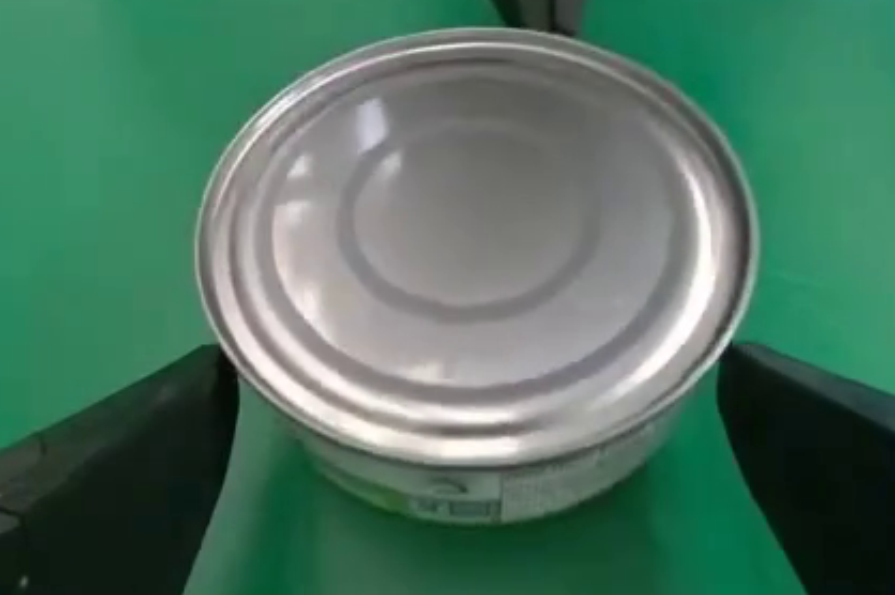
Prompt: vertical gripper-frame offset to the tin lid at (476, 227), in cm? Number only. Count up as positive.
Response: 2.4

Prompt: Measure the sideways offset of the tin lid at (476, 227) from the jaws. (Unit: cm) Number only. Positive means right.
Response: -0.2

